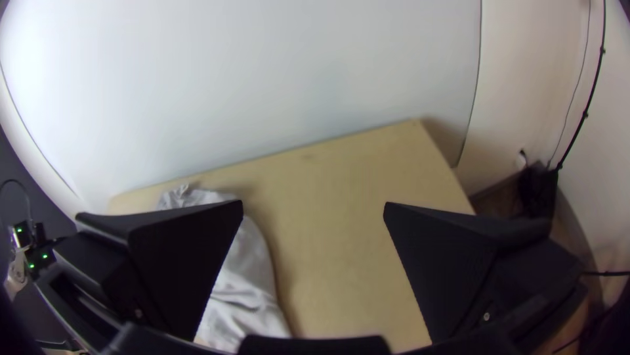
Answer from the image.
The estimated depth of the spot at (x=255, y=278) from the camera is 37 centimeters.
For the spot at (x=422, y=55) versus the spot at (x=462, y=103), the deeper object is the spot at (x=462, y=103).
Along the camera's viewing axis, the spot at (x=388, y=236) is 37 centimeters out.
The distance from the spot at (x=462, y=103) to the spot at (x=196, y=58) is 77 centimeters.
